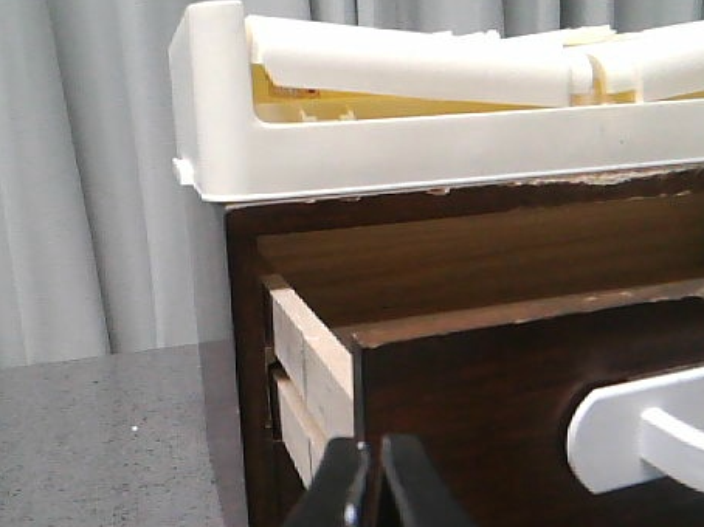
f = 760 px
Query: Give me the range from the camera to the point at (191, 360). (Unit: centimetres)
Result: It's 79.7cm away.
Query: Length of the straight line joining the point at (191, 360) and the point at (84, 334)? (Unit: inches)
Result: About 4.9in apart.
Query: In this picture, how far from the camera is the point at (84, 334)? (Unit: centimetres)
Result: Roughly 82.5cm from the viewpoint.
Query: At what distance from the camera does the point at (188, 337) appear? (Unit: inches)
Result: I'd say 33.7in.
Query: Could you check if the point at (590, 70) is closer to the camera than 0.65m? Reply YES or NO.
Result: YES
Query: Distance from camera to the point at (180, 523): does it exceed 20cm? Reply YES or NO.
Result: YES
